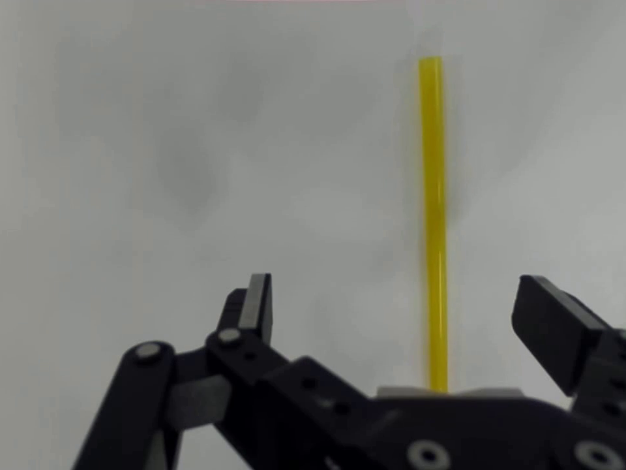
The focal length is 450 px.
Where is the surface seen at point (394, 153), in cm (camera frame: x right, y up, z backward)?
(3.1, 3.2, -17.3)

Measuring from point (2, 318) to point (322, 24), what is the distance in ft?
0.679

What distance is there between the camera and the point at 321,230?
7.43 inches

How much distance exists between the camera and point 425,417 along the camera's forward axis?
0.081 meters

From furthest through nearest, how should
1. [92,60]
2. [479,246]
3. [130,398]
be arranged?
[479,246]
[92,60]
[130,398]

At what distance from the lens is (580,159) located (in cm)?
17.0

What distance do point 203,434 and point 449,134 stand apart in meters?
0.199

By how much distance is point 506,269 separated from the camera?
19.0 cm

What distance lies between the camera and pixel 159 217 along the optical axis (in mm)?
191

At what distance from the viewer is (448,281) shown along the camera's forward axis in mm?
195

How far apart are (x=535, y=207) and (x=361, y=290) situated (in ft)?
0.256

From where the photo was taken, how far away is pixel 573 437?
0.076 metres

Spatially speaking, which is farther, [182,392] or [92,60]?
[92,60]

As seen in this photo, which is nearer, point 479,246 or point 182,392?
point 182,392

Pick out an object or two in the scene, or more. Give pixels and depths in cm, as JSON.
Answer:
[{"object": "yellow straw", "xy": [437, 222], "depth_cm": 18.4}]

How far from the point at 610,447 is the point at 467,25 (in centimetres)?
13.3

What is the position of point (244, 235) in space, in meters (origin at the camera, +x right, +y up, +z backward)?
(-0.030, 0.000, -0.192)

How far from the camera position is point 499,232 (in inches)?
7.24
